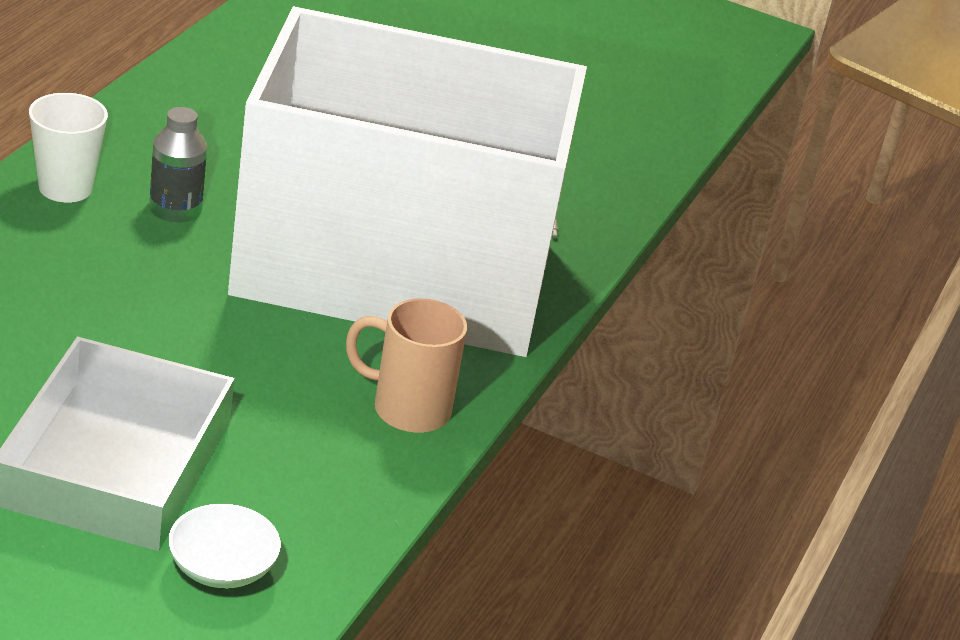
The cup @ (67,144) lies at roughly 204 cm from the camera.
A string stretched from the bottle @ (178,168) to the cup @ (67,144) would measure 11 cm.
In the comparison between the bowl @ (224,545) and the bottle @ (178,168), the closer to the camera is the bowl.
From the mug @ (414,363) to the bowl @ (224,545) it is 25 cm.
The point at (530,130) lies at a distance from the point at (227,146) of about 36 cm.
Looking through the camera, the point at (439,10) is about 255 cm away.
